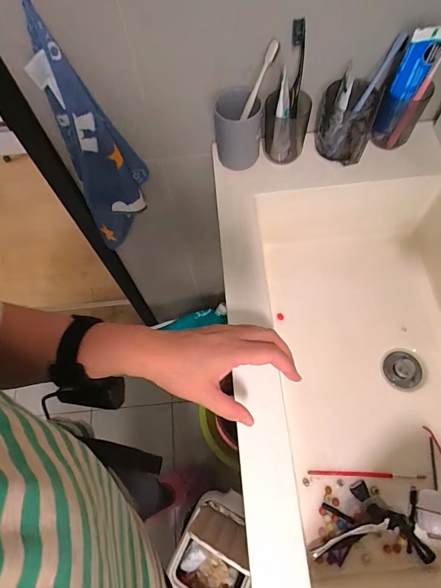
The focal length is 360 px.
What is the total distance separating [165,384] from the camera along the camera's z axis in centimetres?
35.0

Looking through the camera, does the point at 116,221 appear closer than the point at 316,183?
No

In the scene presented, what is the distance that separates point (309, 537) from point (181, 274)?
75.4 cm

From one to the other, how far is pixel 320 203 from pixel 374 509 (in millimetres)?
480

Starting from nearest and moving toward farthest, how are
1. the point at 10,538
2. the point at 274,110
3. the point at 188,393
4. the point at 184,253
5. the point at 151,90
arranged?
the point at 10,538
the point at 188,393
the point at 274,110
the point at 151,90
the point at 184,253

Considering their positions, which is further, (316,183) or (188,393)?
(316,183)

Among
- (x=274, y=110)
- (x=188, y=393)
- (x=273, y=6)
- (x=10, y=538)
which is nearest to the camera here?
(x=10, y=538)

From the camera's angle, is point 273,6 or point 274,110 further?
point 273,6

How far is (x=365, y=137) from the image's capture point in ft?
1.881

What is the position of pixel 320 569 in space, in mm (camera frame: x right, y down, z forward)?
(132, 366, 482)

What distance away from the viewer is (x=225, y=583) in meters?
0.958

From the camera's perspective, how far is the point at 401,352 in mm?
618

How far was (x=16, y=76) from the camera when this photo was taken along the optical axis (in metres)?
0.515

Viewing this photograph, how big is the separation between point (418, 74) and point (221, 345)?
507 mm

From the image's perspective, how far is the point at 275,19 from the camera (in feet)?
2.327

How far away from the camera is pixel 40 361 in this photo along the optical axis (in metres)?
0.352

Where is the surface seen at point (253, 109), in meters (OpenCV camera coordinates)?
(0.051, -0.283, 0.557)

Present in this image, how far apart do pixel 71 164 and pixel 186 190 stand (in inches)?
9.92

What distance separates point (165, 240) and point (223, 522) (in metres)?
0.742

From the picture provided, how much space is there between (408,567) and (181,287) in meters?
0.846

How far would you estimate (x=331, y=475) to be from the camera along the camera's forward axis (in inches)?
21.21

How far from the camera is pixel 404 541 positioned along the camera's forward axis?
1.617ft

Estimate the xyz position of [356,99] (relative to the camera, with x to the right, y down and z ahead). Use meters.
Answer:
(0.215, -0.307, 0.573)
